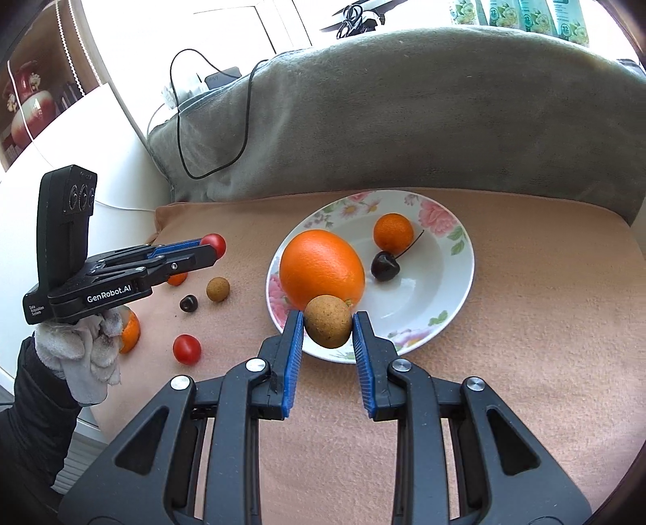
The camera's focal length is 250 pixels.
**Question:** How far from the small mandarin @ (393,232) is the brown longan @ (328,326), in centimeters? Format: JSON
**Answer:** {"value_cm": 12.4}

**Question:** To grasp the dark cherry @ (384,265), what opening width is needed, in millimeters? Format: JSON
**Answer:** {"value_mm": 24}

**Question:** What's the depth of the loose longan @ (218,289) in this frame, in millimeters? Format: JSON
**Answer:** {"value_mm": 260}

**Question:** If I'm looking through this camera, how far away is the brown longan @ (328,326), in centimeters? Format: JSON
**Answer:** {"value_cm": 11.1}

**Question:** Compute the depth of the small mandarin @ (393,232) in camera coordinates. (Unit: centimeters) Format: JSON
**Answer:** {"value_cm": 20.8}

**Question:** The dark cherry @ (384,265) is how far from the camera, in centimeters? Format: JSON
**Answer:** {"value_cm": 20.4}

